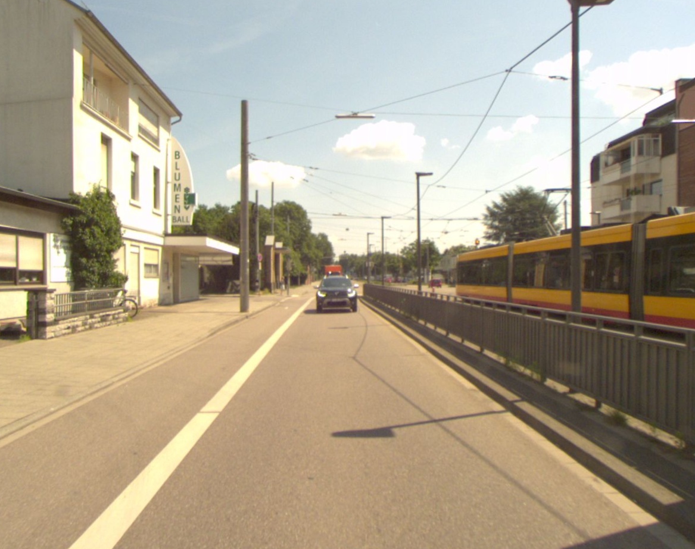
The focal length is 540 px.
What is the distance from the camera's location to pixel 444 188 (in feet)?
81.1

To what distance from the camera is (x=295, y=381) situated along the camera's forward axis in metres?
8.52

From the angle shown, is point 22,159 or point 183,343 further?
point 22,159

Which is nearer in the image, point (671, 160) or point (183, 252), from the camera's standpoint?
point (183, 252)

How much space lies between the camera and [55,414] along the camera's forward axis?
6.52 metres

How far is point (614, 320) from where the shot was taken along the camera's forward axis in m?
17.2

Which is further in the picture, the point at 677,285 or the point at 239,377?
the point at 677,285

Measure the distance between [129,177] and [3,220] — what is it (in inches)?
350

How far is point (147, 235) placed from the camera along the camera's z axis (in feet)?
78.3

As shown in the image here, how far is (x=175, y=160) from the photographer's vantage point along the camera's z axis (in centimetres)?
2728

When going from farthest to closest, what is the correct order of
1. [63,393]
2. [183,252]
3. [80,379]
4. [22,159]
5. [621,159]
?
[621,159]
[183,252]
[22,159]
[80,379]
[63,393]

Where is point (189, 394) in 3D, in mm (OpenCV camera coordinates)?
(-2322, 1745, 7723)

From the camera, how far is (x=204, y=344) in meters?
13.6

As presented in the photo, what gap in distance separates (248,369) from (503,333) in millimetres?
4484

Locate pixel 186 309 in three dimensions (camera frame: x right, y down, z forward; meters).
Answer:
(-7.70, 1.67, 25.33)

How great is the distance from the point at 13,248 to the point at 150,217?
10946 mm

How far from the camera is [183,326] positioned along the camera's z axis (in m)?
17.2

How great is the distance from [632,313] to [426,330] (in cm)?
624

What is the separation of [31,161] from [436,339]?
14239mm

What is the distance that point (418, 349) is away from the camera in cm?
1204

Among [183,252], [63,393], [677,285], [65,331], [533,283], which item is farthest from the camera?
[183,252]

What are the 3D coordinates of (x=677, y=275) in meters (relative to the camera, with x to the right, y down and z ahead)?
(8.37, 0.04, 14.30)

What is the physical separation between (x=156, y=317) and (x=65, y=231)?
17.1 ft
